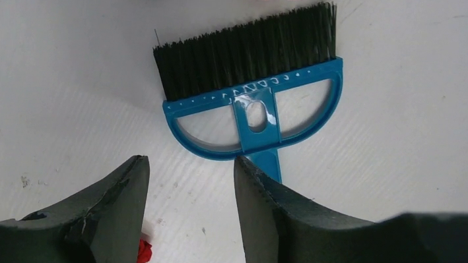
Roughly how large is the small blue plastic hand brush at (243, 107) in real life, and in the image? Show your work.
Real span ≈ 10.8 cm
Edge pixels: (170, 127), (342, 81)
Span in pixels = sqrt((342 - 170)^2 + (127 - 81)^2) = 178 px
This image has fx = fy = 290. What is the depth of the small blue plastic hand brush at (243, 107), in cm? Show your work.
Depth = focal length * real span / span in pixels = 290 * 10.8 / 178 = 17.6 cm
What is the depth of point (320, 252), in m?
0.05
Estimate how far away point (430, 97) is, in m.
0.19
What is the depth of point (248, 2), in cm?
15.5
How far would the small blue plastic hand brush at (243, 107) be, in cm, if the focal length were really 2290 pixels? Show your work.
Depth = focal length * real span / span in pixels = 2290 * 10.8 / 178 = 138.9 cm
